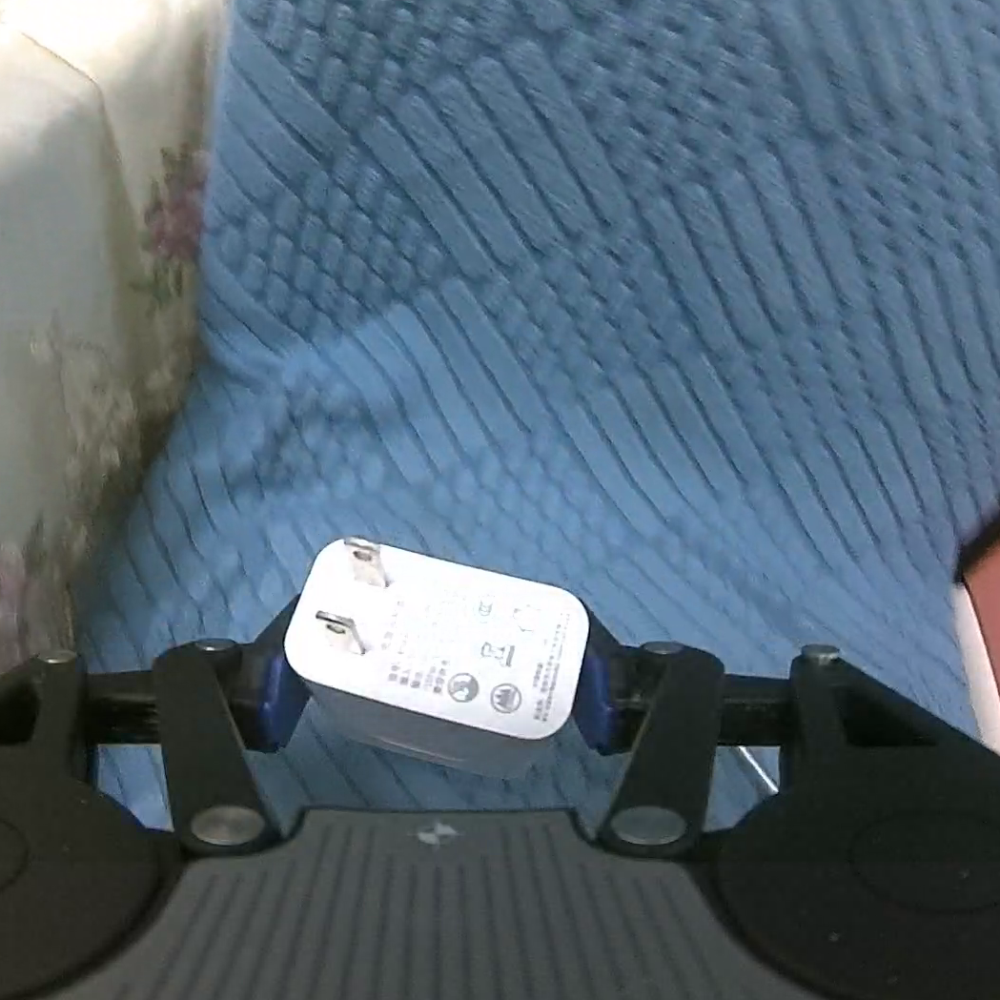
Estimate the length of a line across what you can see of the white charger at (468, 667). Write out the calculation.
True size ≈ 4.9 cm
Edges: (290, 624), (574, 693)
Size in pixels = √((574 - 290)² + (693 - 624)²) = 292 px
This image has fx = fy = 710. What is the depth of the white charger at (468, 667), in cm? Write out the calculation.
Depth = focal length · true size / size in pixels = 710 · 4.9 / 292 = 11.9 cm
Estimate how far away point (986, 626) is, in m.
0.269
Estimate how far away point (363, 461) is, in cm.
27.0
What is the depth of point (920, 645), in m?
0.269
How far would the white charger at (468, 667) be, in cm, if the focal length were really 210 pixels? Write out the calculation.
Depth = focal length · true size / size in pixels = 210 · 4.9 / 292 = 3.5 cm
